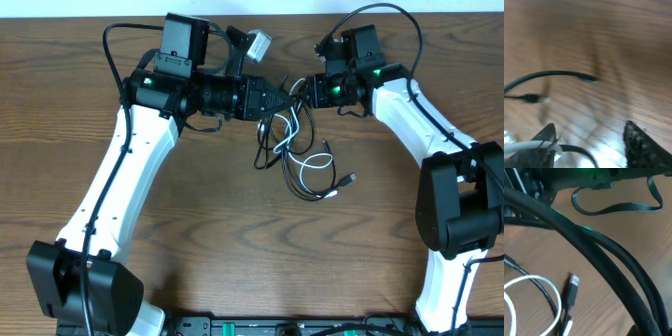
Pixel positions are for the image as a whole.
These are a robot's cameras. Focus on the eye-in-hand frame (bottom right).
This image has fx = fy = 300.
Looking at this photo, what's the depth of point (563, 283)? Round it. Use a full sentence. The camera sees point (563, 283) at a depth of 0.41 metres.
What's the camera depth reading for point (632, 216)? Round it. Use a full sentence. From the lens, point (632, 216) is about 0.50 metres away.
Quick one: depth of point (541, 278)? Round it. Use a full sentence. Point (541, 278) lies at roughly 0.39 metres from the camera.
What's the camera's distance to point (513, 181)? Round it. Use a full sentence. The image puts point (513, 181) at a depth of 0.20 metres.
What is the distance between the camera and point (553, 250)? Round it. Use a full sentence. Measured from the camera, point (553, 250) is 0.41 metres away.
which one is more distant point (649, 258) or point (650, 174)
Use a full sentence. Ranking point (649, 258) and point (650, 174) by depth, the farther comes out as point (649, 258).
